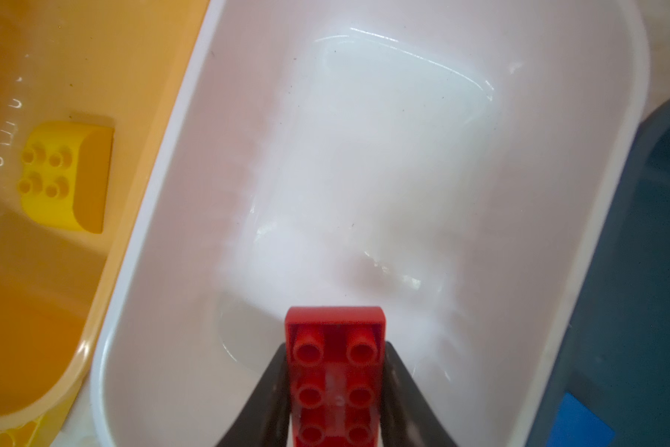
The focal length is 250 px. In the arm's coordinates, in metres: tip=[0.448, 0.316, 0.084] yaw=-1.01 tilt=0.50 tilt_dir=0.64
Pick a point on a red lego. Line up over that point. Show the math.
Red lego: pixel (334, 337)
Going straight down, the gripper lands at: (330, 356)
Gap right in the image ≈ 0.002 m
Gap up in the image ≈ 0.013 m
Image right, in the arm's axes = (cos(yaw), sin(yaw)) = (cos(-1.01), sin(-1.01)) = (0.532, -0.847)
Image up, in the arm's axes = (-sin(yaw), cos(yaw)) = (0.847, 0.532)
Move = gap right × image right + gap up × image up = 0.002 × (0.532, -0.847) + 0.013 × (0.847, 0.532) = (0.012, 0.005) m
New position = tip + move = (0.448, 0.316) + (0.012, 0.005) = (0.460, 0.321) m
Length of the move = √(0.012² + 0.005²) = 0.013 m
Already lined up (within 0.02 m)? 0.013 < 0.02, so yes
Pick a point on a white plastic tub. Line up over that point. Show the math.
White plastic tub: pixel (393, 151)
Going straight down, the gripper lands at: (330, 356)
Gap right in the image ≈ 0.036 m
Gap up in the image ≈ 0.088 m
Image right, in the arm's axes = (cos(yaw), sin(yaw)) = (cos(-1.01), sin(-1.01)) = (0.532, -0.847)
Image up, in the arm's axes = (-sin(yaw), cos(yaw)) = (0.847, 0.532)
Move = gap right × image right + gap up × image up = 0.036 × (0.532, -0.847) + 0.088 × (0.847, 0.532) = (0.094, 0.016) m
New position = tip + move = (0.448, 0.316) + (0.094, 0.016) = (0.542, 0.332) m
Length of the move = √(0.094² + 0.016²) = 0.095 m
Already lined up (within 0.02 m)? 0.095 ≥ 0.02, so no
